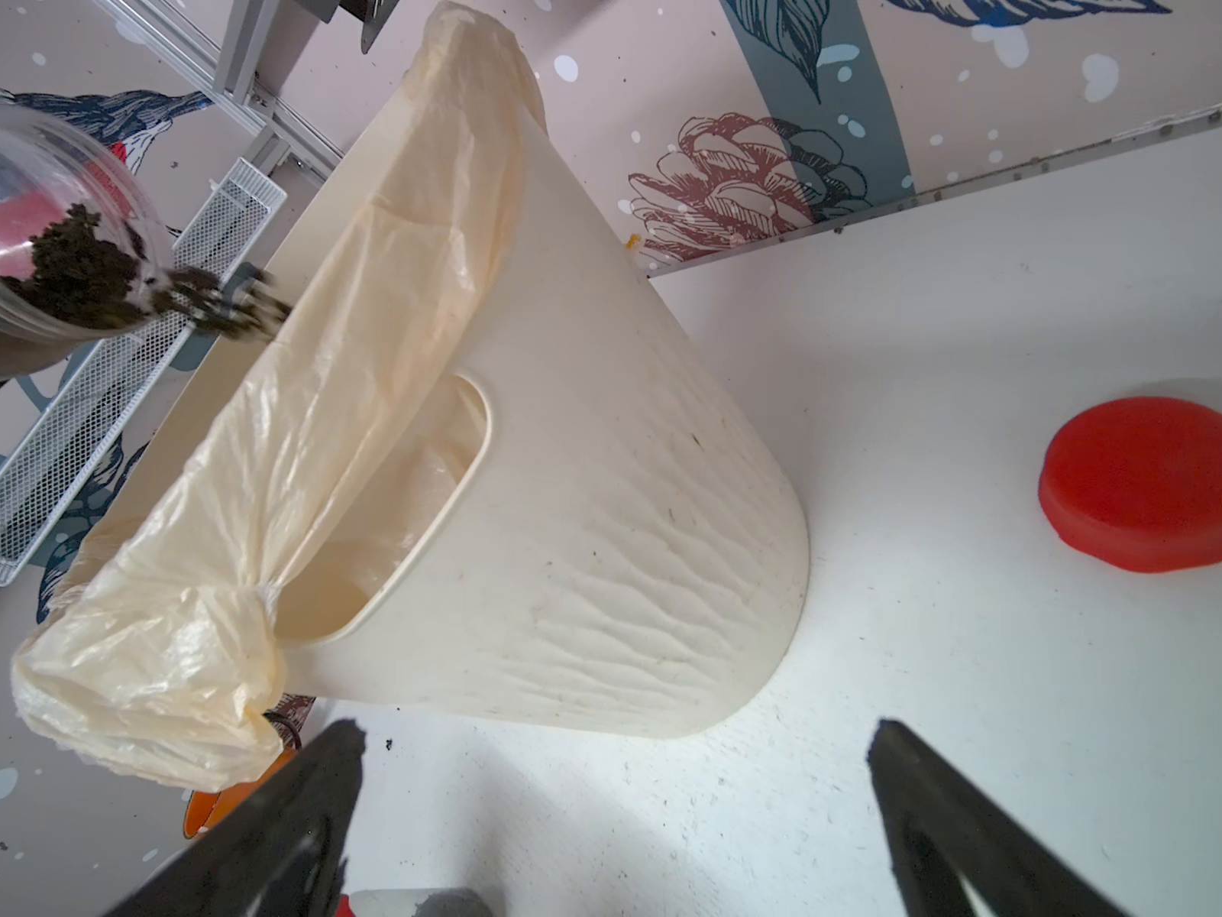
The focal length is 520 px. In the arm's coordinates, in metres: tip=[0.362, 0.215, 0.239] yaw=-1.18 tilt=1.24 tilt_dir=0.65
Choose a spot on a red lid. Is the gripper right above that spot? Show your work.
Red lid: pixel (1155, 494)
Spot straight below the gripper: (914, 845)
Error right in the image: about 0.138 m
Error up in the image: about 0.104 m
Image right, in the arm's axes = (cos(yaw), sin(yaw)) = (cos(-1.18), sin(-1.18)) = (0.381, -0.925)
Image up, in the arm's axes = (-sin(yaw), cos(yaw)) = (0.925, 0.381)
Move = error right * image right + error up * image up = 0.138 * (0.381, -0.925) + 0.104 * (0.925, 0.381) = (0.149, -0.088) m
New position = tip + move = (0.362, 0.215) + (0.149, -0.088) = (0.511, 0.127) m
Distance to move = sqrt(0.149^2 + (-0.088)^2) = 0.173 m
Lined up (within 0.02 m)? 0.173 >= 0.02, so no
